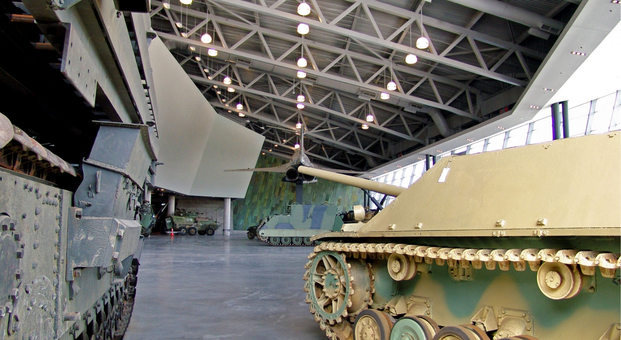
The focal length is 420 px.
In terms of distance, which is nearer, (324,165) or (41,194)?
(41,194)

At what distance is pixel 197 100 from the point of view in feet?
77.0

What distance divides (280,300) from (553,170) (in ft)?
17.6

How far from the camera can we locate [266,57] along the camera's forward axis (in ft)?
64.1

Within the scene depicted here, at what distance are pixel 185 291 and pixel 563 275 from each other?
6920 millimetres

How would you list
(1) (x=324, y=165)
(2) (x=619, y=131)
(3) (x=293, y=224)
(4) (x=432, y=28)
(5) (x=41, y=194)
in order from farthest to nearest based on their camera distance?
1. (1) (x=324, y=165)
2. (3) (x=293, y=224)
3. (4) (x=432, y=28)
4. (2) (x=619, y=131)
5. (5) (x=41, y=194)

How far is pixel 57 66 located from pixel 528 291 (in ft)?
14.1

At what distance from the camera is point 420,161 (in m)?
29.8

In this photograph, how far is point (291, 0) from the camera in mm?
15305

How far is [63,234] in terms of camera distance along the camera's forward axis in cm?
296

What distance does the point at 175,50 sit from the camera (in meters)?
23.7

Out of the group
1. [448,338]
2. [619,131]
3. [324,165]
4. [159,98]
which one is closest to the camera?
[619,131]

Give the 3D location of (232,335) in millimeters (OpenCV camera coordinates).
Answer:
(-997, 2111, 5359)

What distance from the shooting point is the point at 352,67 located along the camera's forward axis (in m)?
19.6

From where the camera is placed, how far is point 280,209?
4344 cm

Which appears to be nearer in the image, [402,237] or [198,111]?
[402,237]

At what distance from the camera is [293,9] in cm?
1585

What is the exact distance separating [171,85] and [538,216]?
19.0 meters

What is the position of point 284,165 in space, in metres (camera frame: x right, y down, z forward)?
(-1.74, -0.33, 28.42)

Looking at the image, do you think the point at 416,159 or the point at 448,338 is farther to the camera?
the point at 416,159

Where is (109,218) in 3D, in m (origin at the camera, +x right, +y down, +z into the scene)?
(-1.63, 0.39, 3.41)

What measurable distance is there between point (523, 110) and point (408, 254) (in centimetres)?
1423

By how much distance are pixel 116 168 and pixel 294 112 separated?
27056mm
